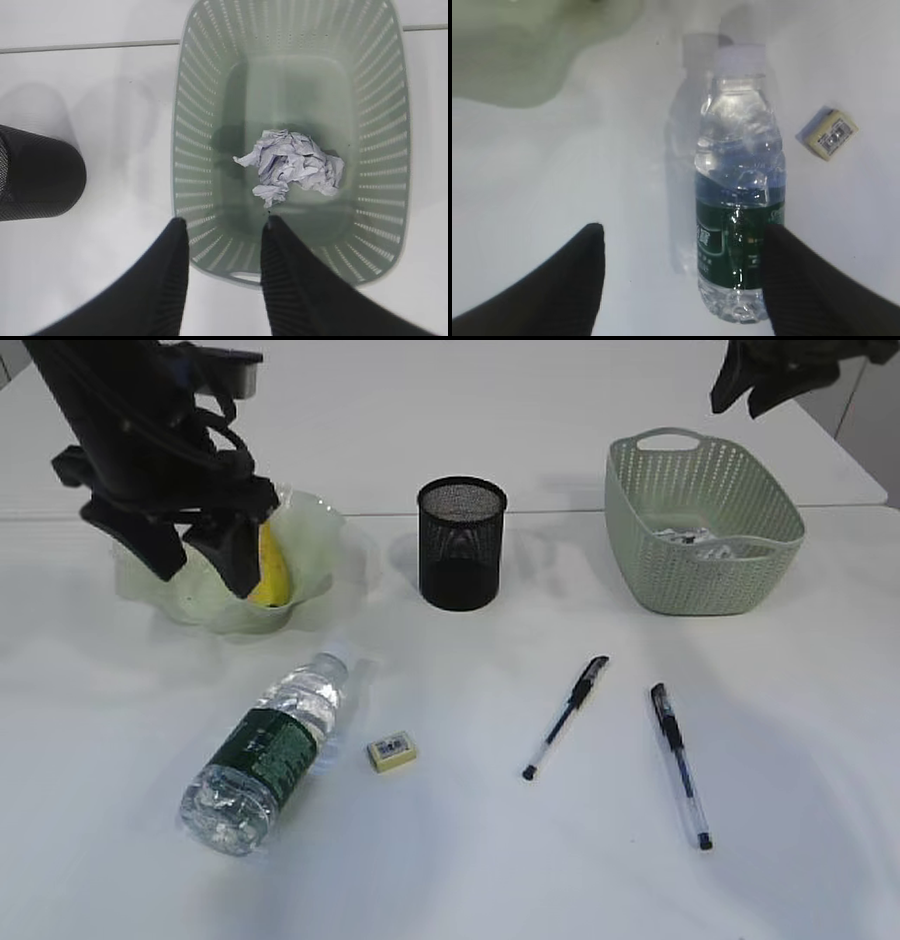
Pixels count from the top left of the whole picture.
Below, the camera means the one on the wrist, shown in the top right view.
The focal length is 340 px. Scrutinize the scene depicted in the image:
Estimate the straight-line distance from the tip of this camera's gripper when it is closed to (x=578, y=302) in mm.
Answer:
41

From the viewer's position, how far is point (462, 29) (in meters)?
0.23

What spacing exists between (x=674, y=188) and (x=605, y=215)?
57mm

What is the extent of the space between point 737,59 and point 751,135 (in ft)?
0.15

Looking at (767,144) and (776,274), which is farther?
(767,144)

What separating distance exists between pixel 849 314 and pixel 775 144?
0.15m

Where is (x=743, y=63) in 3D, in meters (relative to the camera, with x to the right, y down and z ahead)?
(0.039, -0.055, 0.206)

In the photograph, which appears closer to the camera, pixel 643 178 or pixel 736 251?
pixel 736 251

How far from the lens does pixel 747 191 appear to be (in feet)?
0.68

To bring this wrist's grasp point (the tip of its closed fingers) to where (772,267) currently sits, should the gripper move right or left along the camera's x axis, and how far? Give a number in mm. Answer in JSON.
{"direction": "right", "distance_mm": 27}

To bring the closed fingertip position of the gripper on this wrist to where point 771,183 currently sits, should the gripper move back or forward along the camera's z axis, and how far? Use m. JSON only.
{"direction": "forward", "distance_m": 0.090}

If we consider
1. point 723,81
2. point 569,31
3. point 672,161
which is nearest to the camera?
point 723,81

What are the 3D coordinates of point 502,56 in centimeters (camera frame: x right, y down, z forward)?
(-11.7, -6.7, 23.4)

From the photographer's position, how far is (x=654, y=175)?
259mm

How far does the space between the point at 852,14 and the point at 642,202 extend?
20.0 centimetres

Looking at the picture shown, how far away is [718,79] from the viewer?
0.696ft

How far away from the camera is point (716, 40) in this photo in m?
0.24

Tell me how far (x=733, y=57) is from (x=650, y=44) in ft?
0.21

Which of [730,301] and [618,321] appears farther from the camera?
[618,321]

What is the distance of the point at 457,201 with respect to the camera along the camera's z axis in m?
0.26

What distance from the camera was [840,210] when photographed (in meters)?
0.28

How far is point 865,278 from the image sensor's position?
290mm

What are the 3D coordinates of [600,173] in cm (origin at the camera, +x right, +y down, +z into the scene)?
(-5.7, 1.3, 25.7)

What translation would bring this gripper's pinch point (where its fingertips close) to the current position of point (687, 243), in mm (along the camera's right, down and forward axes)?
(6, 38, 153)

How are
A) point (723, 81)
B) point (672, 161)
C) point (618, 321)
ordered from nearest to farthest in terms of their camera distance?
point (723, 81) < point (672, 161) < point (618, 321)

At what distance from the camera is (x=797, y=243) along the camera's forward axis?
0.10 meters

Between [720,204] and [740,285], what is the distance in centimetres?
5.4
